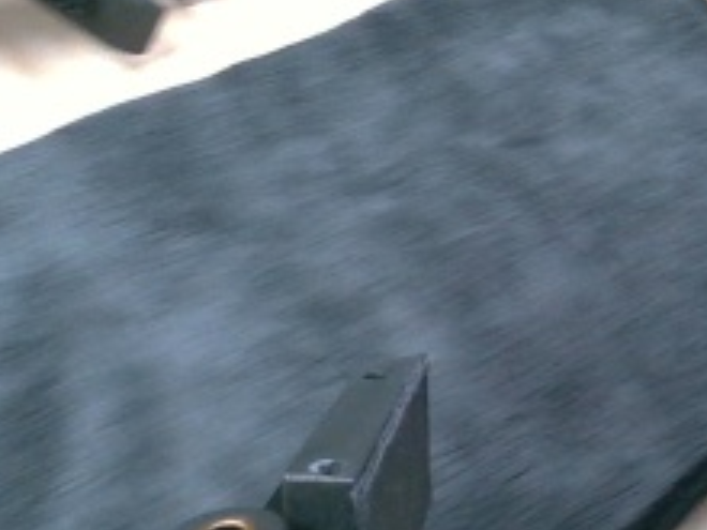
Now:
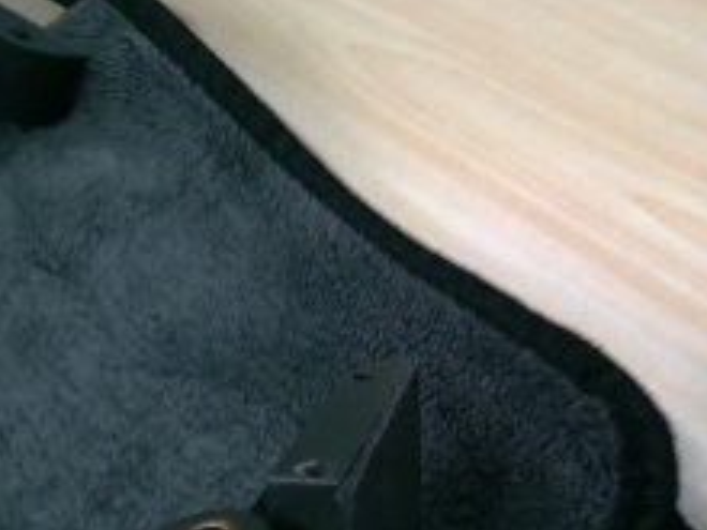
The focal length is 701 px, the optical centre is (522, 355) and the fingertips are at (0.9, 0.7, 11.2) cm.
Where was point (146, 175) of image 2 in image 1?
[629, 28]
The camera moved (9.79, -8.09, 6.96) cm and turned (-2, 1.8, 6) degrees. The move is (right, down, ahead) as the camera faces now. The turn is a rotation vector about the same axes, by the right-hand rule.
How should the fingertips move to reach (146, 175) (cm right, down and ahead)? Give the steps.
In image 1: (629, 28)
Lens distortion: small
Without the rotation = (629, 28) rotated by (2, -1.8, -6) degrees = (572, -9)
Parallax in x = 572 - 146 = 426 px
Pixels from centre = 572 - 522 = 50 px
Depth = (focal length * move right - pixels from centre * move ahead) / parallax = (701 * 9.79 - 50 * 6.96) / 426 = (6862.79 - 348) / 426 = 6514.79 / 426 = 15.3 cm
Right of the camera = (x - centre x) * depth / focal length = (146 - 522) * 15.3 / 701 = -8.2 cm
Down from the camera = (y - centre y) * depth / focal length = (175 - 355) * 15.3 / 701 = -3.9 cm
Offset = (right, down, depth) - fingertips = (-8.2, -3.9, 15.3) - (0.9, 0.7, 11.2) = (-9.1, -4.6, 4.1) cm
Would closing now pinch that exact spot? no
